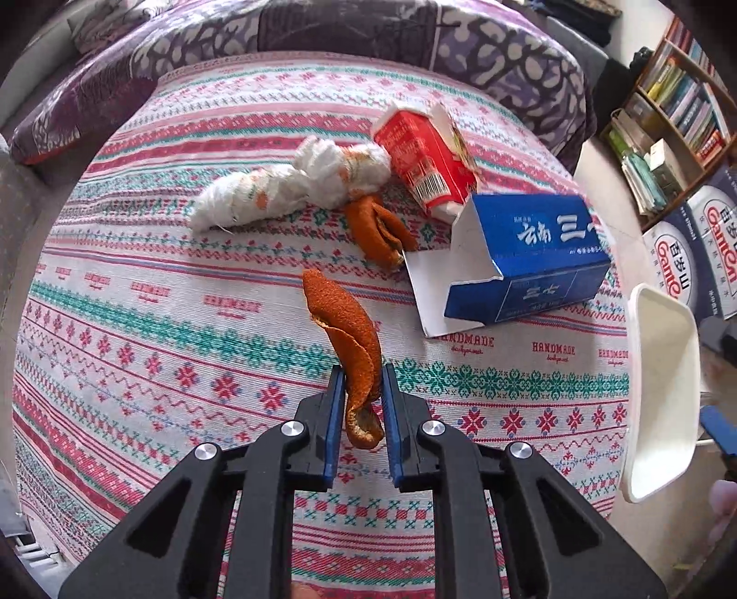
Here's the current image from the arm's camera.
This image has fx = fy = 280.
**Give me the depth of point (196, 121).
(a) 7.9in
(b) 12.0in**
(a)

**Can you tell how far point (484, 196) is from the camera?
(a) 5.7in
(b) 3.3in**
(a)

**What's the camera depth reading for point (195, 366)?
(a) 10.9in
(b) 5.6in**
(b)

**What is the true 3D distance from point (525, 257) to point (200, 129)?
(a) 16.8in
(b) 11.4in**
(b)

**Which is farther away in this picture, point (200, 129) or point (356, 545)?
(a) point (356, 545)
(b) point (200, 129)**
(b)

**What's the depth to point (525, 257)?
(a) 1.9in
(b) 5.4in
(c) 1.1in
(d) 3.2in**
(b)

**Estimate the true distance between point (217, 164) and point (484, 196).
(a) 7.9in
(b) 12.1in**
(a)

**the depth at point (217, 164)?
(a) 15.7in
(b) 33.1in
(c) 7.4in**
(c)

